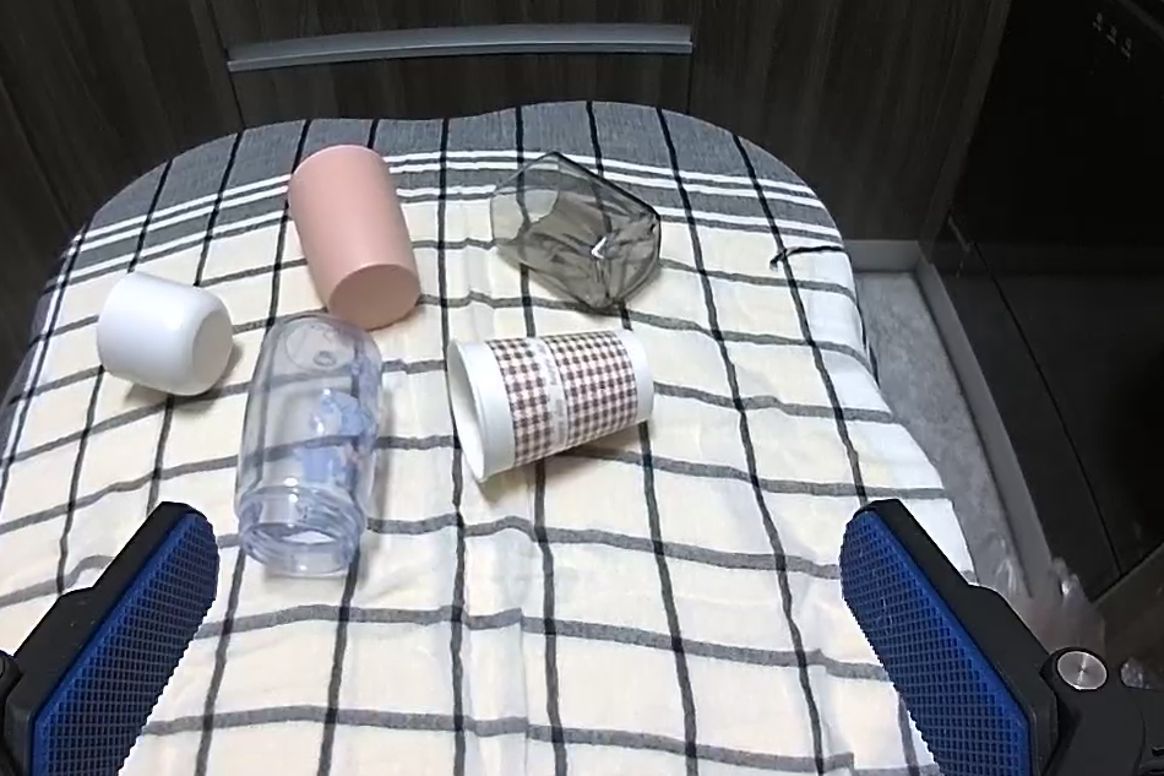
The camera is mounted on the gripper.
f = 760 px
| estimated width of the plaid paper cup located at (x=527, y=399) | 5.6 cm. |
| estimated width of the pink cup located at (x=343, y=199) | 6.3 cm. |
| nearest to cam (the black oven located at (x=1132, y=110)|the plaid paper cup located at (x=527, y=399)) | The plaid paper cup. |
